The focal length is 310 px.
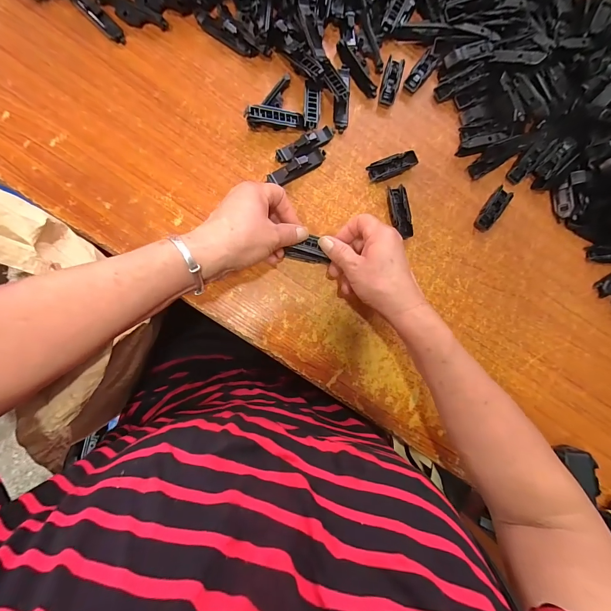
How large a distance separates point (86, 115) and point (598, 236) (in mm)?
656

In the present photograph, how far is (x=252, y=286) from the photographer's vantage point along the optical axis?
1.220 feet

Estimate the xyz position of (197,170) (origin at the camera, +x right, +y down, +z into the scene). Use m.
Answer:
(-0.129, -0.161, 0.372)

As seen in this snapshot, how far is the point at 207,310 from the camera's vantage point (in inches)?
14.26

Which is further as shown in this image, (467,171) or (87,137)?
(467,171)

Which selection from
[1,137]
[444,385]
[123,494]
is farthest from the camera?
[1,137]

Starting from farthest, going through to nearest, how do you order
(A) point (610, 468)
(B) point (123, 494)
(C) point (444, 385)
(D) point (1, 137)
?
(A) point (610, 468)
(D) point (1, 137)
(C) point (444, 385)
(B) point (123, 494)

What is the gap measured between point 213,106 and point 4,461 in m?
0.446

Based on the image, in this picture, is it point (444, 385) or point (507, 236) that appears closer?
point (444, 385)

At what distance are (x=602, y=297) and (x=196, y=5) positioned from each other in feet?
2.085

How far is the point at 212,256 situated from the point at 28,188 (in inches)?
10.30

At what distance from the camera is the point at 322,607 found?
0.509ft

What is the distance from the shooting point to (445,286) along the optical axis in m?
0.401

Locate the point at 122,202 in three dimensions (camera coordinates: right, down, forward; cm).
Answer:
(-21.0, -11.8, 35.8)

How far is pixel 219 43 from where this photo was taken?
38.4cm

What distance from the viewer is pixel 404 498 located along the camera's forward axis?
0.213 metres

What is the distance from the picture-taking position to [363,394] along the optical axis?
37.7 centimetres

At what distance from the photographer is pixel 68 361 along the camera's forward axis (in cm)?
21.6

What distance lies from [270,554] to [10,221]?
0.910 ft

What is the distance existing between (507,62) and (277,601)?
0.577 meters

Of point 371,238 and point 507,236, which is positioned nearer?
point 371,238

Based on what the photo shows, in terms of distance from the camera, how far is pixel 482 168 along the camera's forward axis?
0.405m

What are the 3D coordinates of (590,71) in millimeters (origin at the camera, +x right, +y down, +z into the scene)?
(355, -291, 389)
